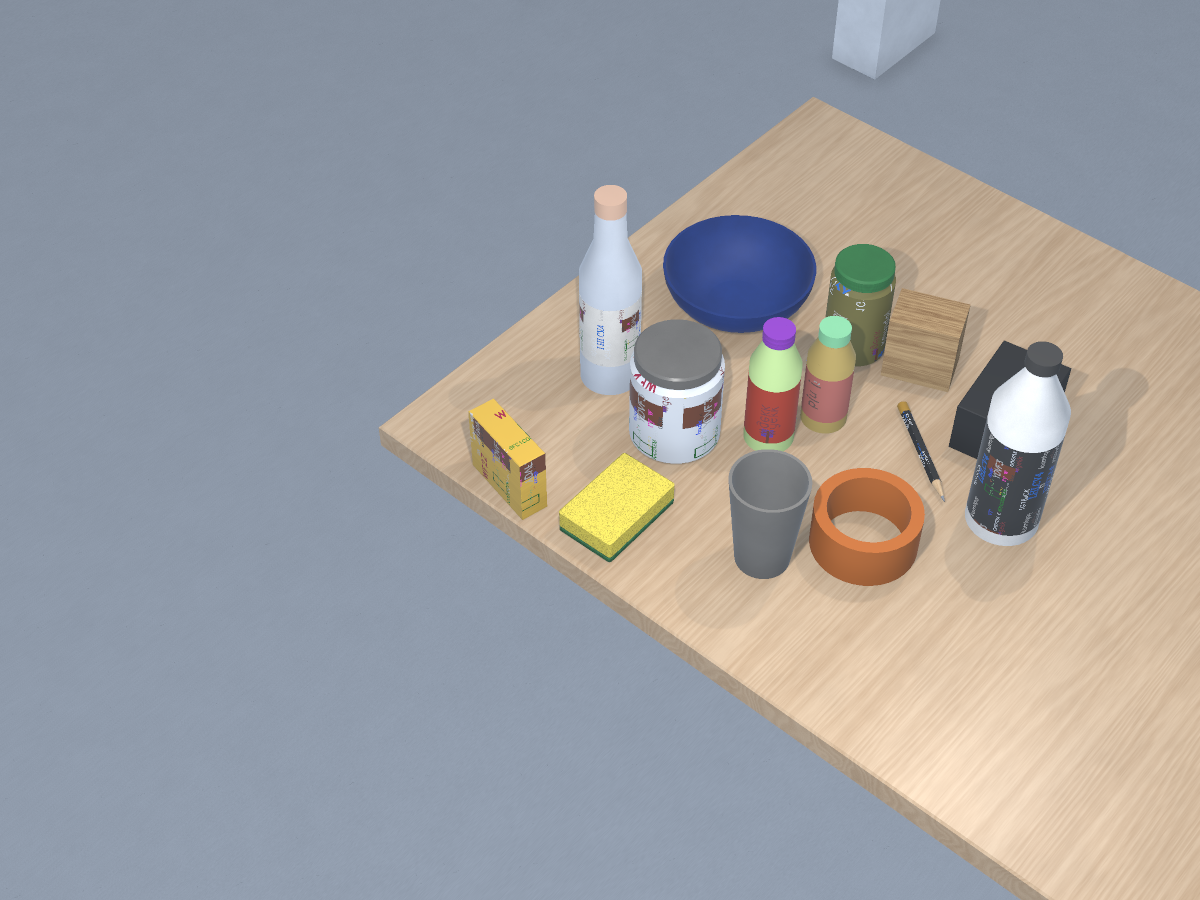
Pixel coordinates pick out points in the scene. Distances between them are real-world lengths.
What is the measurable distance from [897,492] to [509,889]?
908 millimetres

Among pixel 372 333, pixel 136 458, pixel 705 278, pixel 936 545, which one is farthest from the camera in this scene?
pixel 372 333

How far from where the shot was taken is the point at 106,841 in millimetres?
2275

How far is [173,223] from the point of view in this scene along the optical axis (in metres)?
3.088

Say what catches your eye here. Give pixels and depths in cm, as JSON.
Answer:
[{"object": "jar", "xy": [676, 391], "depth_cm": 159.9}]

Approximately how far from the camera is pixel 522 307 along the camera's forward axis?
294.3 cm

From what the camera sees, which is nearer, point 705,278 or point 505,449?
point 505,449

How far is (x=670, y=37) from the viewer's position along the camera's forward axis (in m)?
3.457

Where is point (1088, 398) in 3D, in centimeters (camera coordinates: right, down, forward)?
(48.4, -5.1, 173.1)

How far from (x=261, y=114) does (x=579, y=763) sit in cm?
154.1

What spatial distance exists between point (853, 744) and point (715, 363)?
369 millimetres

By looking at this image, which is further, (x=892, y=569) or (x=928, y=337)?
(x=928, y=337)

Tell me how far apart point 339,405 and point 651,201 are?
713 mm

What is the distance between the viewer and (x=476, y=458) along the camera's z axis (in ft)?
5.434

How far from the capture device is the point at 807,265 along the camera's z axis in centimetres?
180.2

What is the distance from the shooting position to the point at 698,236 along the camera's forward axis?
1.834 metres

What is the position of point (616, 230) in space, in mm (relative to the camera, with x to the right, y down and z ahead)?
(15, -200, 1596)

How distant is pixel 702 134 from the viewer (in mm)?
3252
